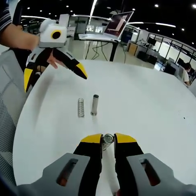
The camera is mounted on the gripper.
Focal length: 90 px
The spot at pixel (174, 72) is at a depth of 2.87 m.
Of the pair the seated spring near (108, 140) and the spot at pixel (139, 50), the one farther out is the spot at pixel (139, 50).
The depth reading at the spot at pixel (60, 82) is 0.30 m.
